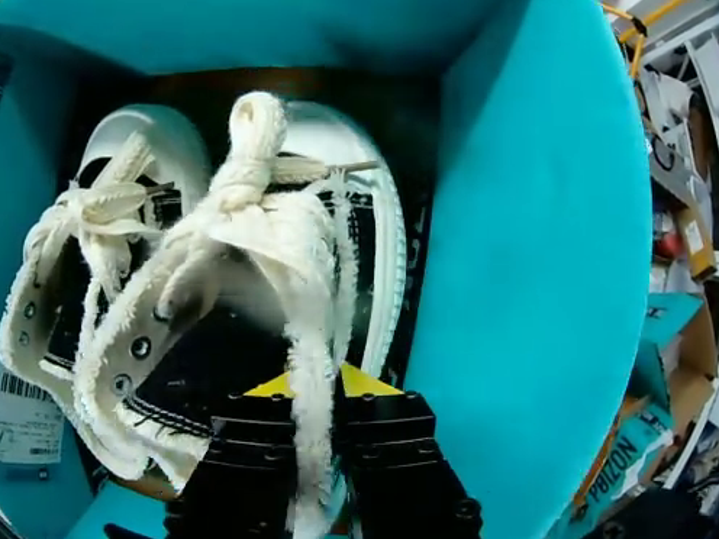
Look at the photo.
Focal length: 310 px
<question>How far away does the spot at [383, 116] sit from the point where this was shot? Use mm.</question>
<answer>178mm.</answer>
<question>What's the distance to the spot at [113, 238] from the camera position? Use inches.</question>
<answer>4.1in.</answer>
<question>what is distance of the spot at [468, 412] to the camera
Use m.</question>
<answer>0.114m.</answer>
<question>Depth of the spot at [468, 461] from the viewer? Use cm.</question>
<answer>10.3cm.</answer>
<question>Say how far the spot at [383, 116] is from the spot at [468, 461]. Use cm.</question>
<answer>19.4cm.</answer>
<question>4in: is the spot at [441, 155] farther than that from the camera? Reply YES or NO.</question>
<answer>YES.</answer>
